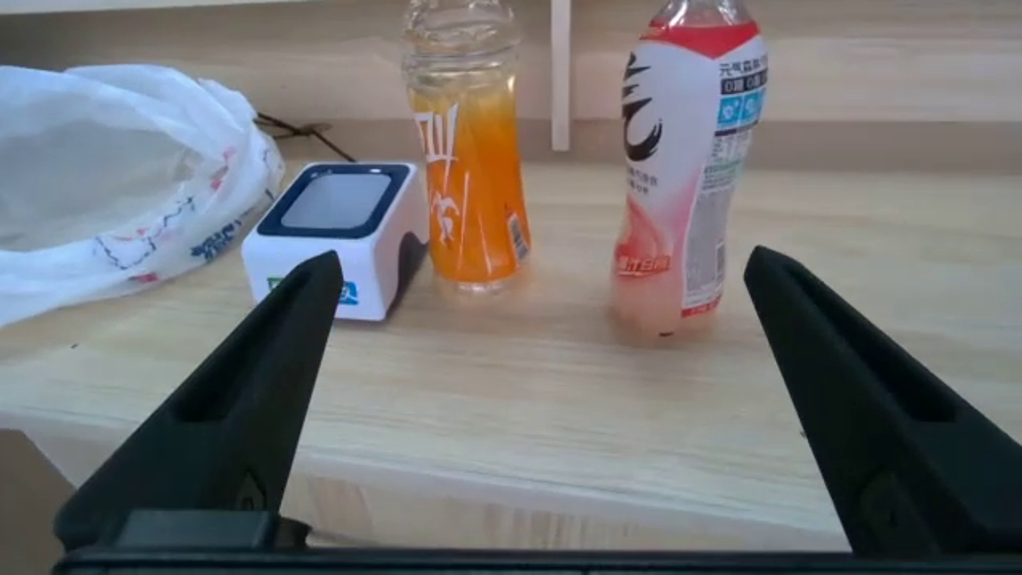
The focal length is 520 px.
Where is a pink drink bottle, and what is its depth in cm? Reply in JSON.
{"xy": [687, 176], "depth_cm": 24.6}
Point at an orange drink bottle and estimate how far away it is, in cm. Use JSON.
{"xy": [465, 162], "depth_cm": 30.1}
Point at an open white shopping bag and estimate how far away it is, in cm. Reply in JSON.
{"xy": [120, 176], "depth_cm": 56.8}
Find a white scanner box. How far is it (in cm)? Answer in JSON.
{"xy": [337, 238], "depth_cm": 32.8}
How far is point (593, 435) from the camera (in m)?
0.278
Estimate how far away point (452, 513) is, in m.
0.270
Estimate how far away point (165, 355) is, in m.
0.348
